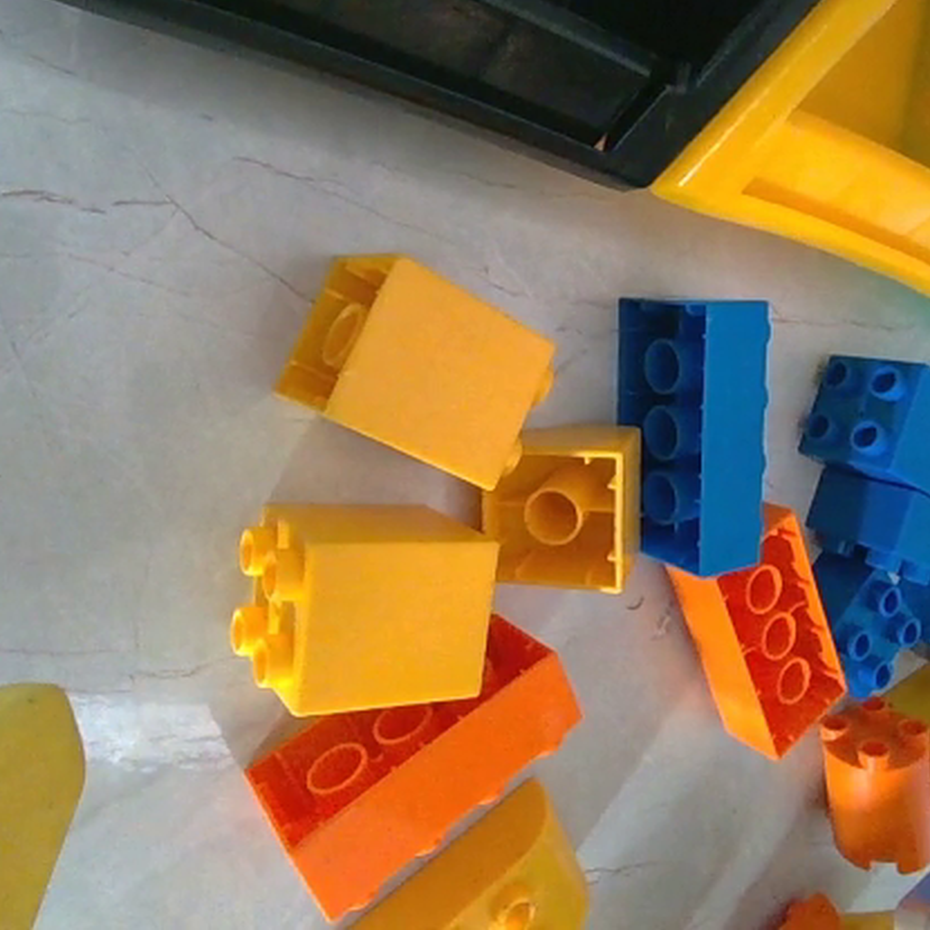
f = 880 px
> Working left-to-right across the frame, which of the small blue brick near (689, 357) and the orange brick near (366, 789) gets handled last, the orange brick near (366, 789) or the small blue brick near (689, 357)?
the small blue brick
> Moving your eyes upward from the bottom of the picture, which do you hit first: the small blue brick near (689, 357) or the orange brick near (366, 789)?
the orange brick
> Would moving the small blue brick near (689, 357) leftward in the camera view bring it horizontally closer to the yellow cube near (404, 357)?
yes
